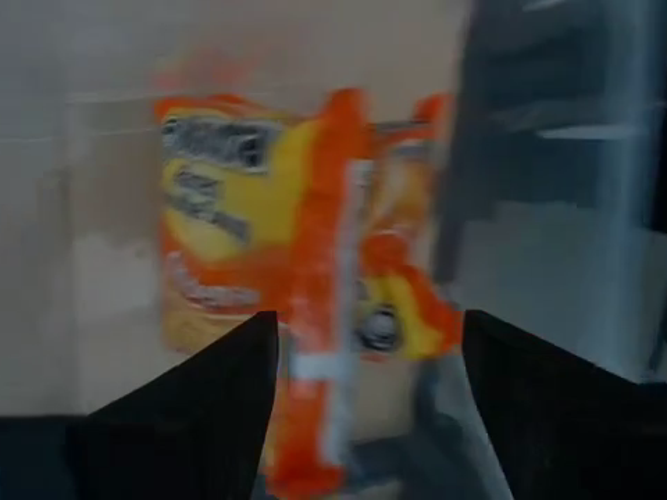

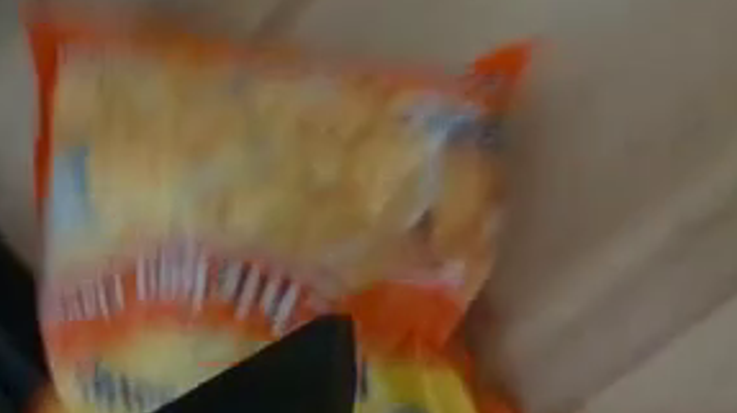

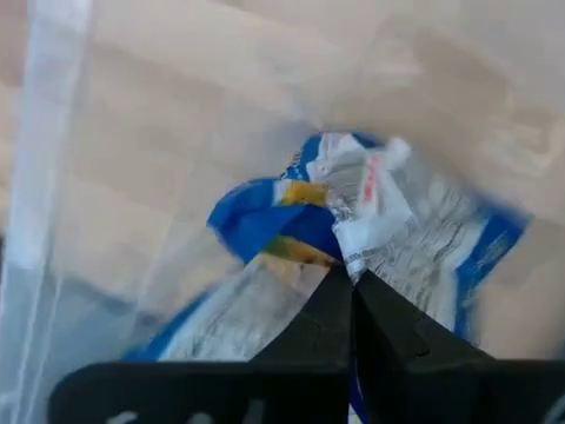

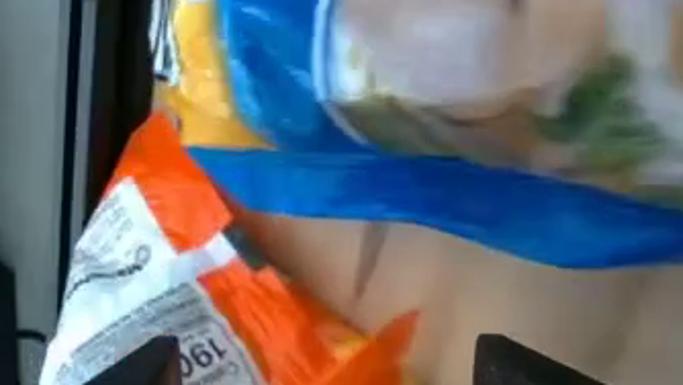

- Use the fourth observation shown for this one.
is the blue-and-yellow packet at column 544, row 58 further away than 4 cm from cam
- Yep
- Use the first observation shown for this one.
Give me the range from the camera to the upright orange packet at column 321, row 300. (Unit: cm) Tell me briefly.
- Looks like 12.6 cm.
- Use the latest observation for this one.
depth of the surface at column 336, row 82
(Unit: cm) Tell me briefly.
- Somewhere near 9.4 cm.
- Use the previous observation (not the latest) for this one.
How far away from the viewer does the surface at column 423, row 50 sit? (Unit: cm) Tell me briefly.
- 17.2 cm from the camera.
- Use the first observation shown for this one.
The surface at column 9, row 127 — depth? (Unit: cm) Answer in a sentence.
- I'd estimate 18.6 cm.
